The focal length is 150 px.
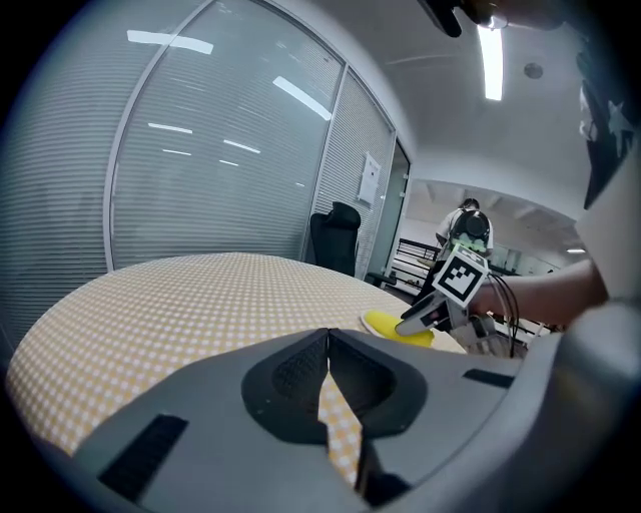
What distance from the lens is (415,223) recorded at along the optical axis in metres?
2.778

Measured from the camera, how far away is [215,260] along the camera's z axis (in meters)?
0.520

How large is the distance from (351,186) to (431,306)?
1.238 m

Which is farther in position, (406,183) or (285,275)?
(406,183)

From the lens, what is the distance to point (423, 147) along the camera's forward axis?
2097 millimetres

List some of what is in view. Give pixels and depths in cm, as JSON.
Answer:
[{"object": "cob", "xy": [386, 326], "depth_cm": 30.3}]

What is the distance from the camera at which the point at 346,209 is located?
1036mm

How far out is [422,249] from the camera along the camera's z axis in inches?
99.50

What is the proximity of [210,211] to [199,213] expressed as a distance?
2.03 inches

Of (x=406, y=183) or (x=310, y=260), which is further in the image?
(x=406, y=183)

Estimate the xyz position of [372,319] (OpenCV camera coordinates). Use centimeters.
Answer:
(11.7, 15.1, 33.0)

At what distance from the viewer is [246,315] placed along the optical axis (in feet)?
0.944

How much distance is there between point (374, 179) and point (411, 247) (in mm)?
1793

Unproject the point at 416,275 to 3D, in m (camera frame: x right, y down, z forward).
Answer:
(1.787, 0.384, 2.602)

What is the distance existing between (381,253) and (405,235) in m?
0.872

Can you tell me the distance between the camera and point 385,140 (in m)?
1.441

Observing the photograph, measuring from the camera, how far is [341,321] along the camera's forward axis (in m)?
0.340

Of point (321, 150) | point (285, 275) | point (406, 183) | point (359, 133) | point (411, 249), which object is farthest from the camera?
point (411, 249)
